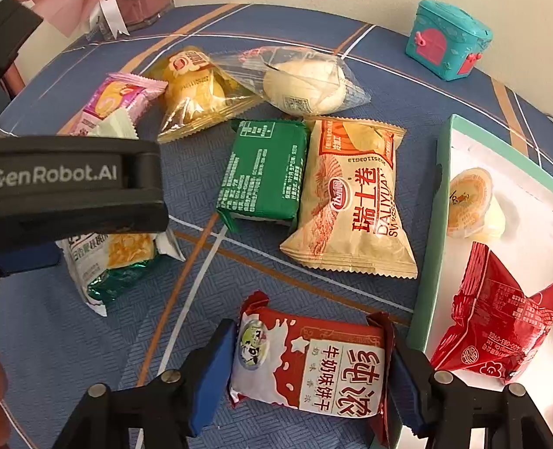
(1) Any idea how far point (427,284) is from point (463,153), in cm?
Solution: 13.2 centimetres
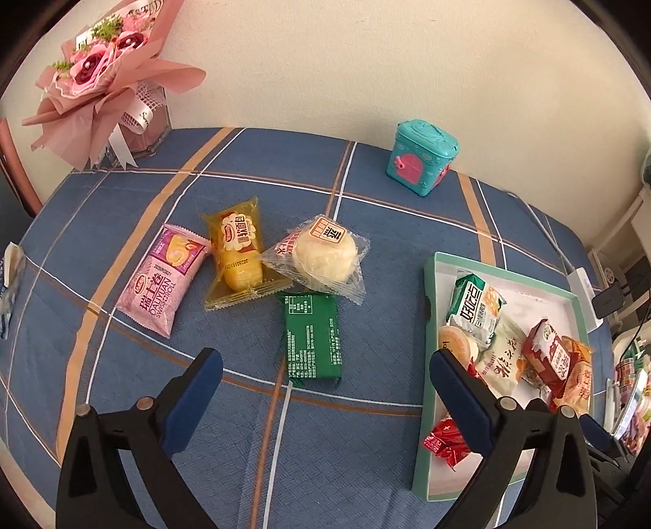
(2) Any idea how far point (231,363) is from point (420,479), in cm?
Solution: 18.4 centimetres
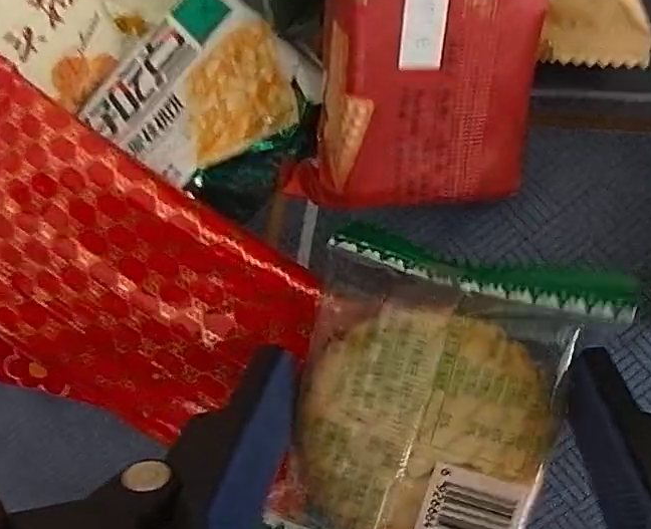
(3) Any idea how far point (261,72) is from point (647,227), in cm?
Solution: 9.5 centimetres
